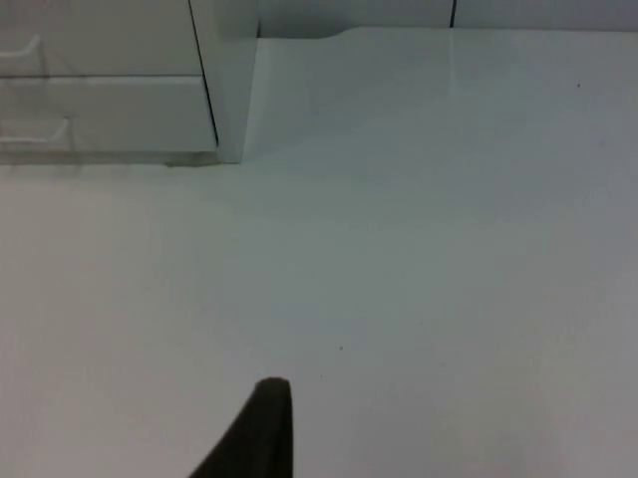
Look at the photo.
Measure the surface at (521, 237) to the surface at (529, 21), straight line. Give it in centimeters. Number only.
34.1

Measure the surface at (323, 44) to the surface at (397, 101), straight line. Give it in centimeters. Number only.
13.5

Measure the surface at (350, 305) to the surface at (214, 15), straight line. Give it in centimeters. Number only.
24.8

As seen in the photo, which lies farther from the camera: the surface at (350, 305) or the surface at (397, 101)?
surface at (397, 101)

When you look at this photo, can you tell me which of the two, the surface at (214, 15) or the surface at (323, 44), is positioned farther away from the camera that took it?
surface at (323, 44)

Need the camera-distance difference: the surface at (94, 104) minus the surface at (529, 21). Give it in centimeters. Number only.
-19.1

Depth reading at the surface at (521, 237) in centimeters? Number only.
51.1

